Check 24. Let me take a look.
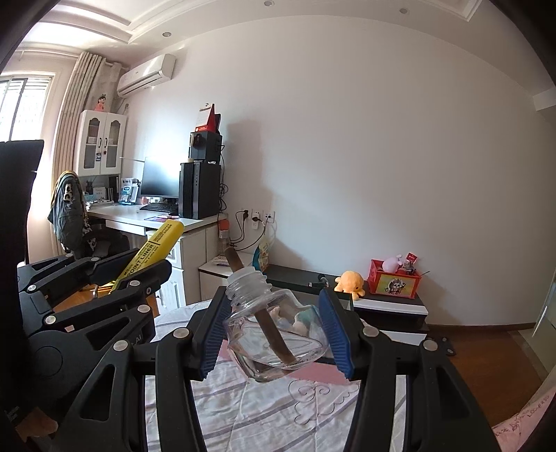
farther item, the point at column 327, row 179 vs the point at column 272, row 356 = The point at column 327, row 179
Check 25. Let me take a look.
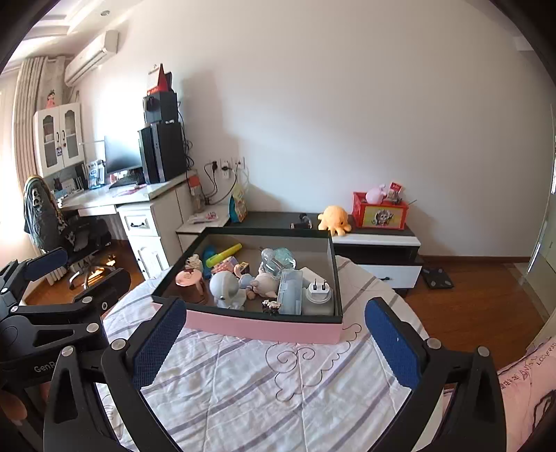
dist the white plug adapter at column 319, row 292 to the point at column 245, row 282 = 0.4 feet
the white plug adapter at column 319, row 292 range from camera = 0.9 feet
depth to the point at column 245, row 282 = 1.1 feet
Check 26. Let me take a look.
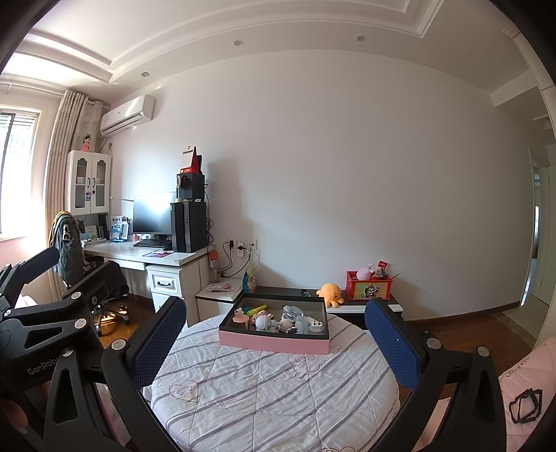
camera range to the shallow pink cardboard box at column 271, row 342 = 1.6 feet
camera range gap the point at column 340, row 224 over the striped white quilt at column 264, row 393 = 4.1 feet
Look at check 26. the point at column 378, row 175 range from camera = 4.9 feet
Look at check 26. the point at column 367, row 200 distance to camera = 5.1 feet
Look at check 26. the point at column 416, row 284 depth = 5.1 feet
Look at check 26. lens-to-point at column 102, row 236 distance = 6.4 feet
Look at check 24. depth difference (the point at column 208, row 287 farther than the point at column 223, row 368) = 3.4 feet
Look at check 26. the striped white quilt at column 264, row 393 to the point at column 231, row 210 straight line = 5.0 feet
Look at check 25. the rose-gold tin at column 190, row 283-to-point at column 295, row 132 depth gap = 3.0 feet
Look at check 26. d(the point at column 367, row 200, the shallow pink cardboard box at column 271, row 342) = 4.6 feet
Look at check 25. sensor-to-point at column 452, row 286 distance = 3.9 feet
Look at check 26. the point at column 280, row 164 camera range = 5.3 feet
